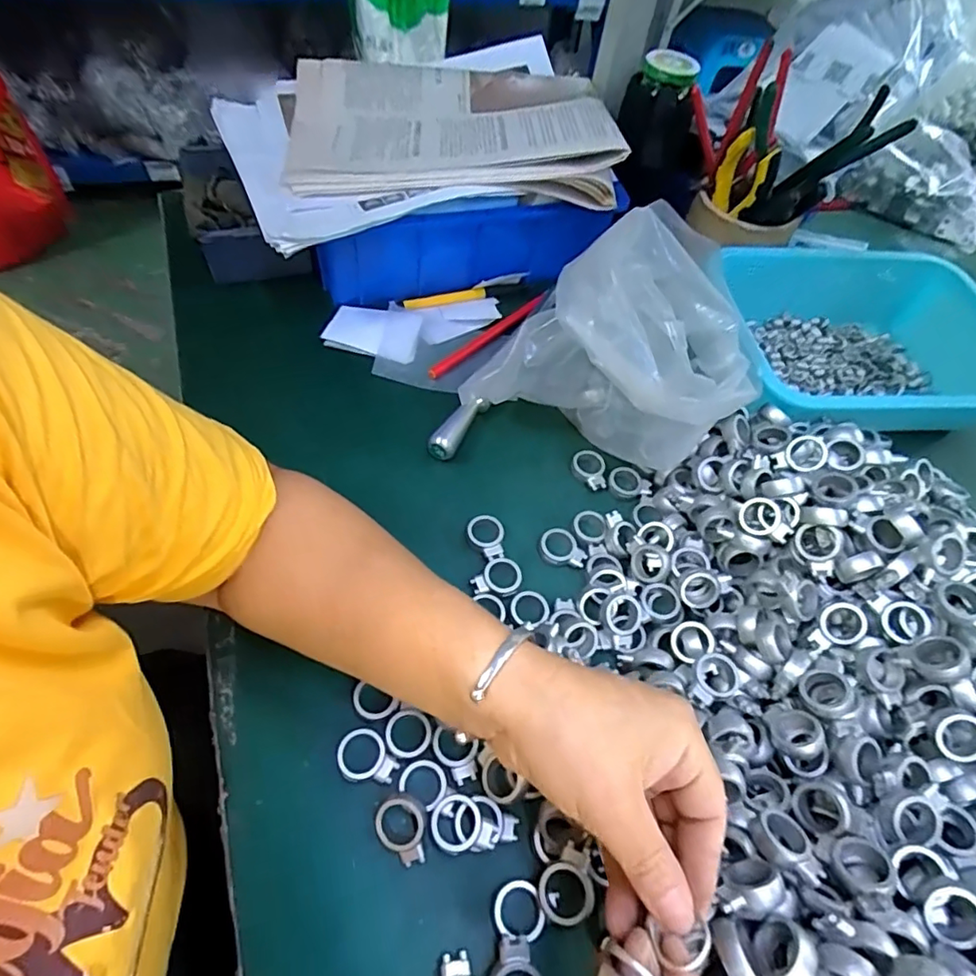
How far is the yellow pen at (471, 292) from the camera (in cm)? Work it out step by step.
Opposite edges: (404, 308), (524, 279)
Physical size parallel to the image plane ≈ 12.0 cm
Size in the image = √((524 - 404)² + (308 - 279)²) = 123 px
Focal length ≈ 560 px
Distance from the camera = focal length · physical size / size in the image = 560 · 12.0 / 123 = 54.6 cm
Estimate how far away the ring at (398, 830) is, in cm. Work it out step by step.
Opposite edges: (405, 794), (405, 866)
Physical size parallel to the image plane ≈ 3.7 cm
Size in the image = 866 - 794 = 72 px
Distance from the camera = focal length · physical size / size in the image = 560 · 3.7 / 72 = 28.8 cm
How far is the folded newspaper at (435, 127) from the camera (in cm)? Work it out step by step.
Opposite edges: (287, 147), (629, 147)
Physical size parallel to the image plane ≈ 31.5 cm
Size in the image = 629 - 287 = 342 px
Distance from the camera = focal length · physical size / size in the image = 560 · 31.5 / 342 = 51.6 cm
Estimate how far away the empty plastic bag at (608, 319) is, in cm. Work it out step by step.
Opposite edges: (665, 203), (492, 403)
Physical size parallel to the image plane ≈ 18.5 cm
Size in the image = √((665 - 492)² + (403 - 203)²) = 264 px
Distance from the camera = focal length · physical size / size in the image = 560 · 18.5 / 264 = 39.2 cm
